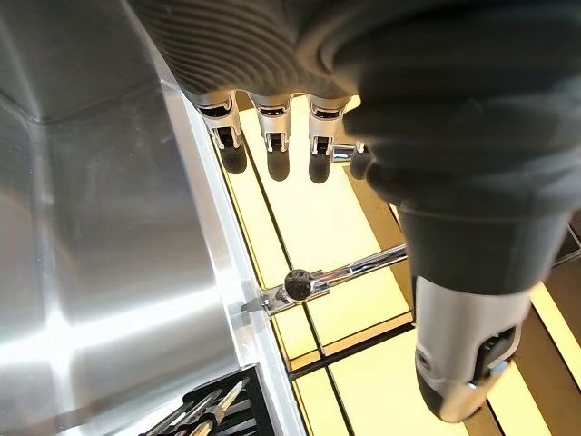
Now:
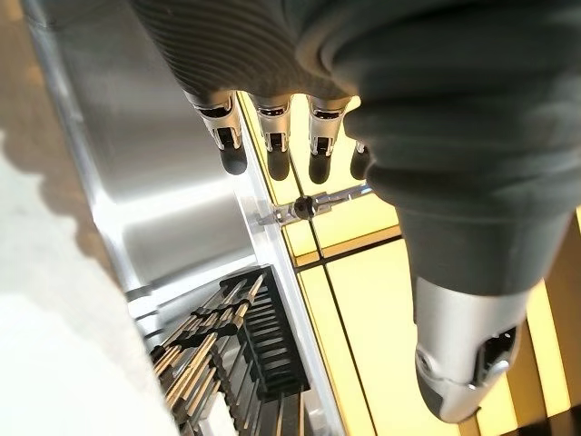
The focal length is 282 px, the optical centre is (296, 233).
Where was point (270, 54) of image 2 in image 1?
on the gripper
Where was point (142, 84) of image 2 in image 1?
[125, 169]
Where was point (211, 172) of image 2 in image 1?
[189, 252]
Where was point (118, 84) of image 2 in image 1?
[100, 171]
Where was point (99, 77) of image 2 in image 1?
[82, 165]
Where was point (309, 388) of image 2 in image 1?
out of view
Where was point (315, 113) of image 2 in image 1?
on the gripper
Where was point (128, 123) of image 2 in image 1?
[103, 207]
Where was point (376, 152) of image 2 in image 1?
on the gripper
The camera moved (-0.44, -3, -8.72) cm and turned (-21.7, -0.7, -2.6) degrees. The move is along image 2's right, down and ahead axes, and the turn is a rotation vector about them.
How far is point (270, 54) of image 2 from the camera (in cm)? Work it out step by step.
Match in image 1: it moves with the camera, so can't triangulate
Depth by eye ≈ 7.7 cm
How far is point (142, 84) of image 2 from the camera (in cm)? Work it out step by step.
Match in image 1: (125, 169)
Lens distortion: small
With the camera's turn undone = (125, 169) rotated by (21.7, 0.7, 2.6) degrees = (104, 31)
Shift in y = 31 − 84 = -53 px
Pixels from centre = 31 − 233 = -202 px
Depth = (focal length × move down − pixels from centre × move ahead) / shift = (282 × (-3) − (-202) × (-8.72)) / (-53) = (-846 − 1761.44) / (-53) = -2607.44 / (-53) = 49.2 cm
